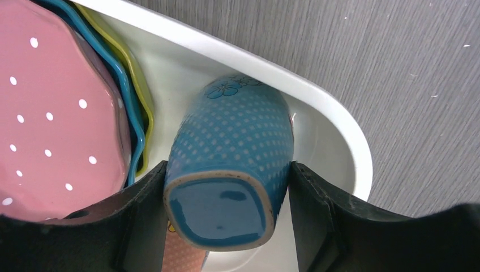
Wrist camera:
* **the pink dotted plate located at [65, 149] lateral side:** Left
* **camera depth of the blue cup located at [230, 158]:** 4.3 in
